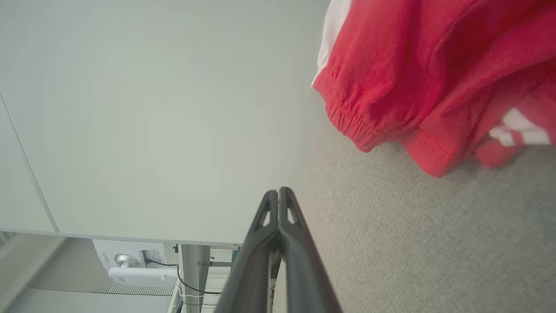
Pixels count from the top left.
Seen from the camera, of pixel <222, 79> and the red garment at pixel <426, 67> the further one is pixel <222, 79>.
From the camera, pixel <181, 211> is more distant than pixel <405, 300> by 70.2 cm.
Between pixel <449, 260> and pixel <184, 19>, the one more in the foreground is pixel <449, 260>.
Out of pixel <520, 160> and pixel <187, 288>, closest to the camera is pixel <520, 160>.
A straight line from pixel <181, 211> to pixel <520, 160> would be 93.5 cm long.
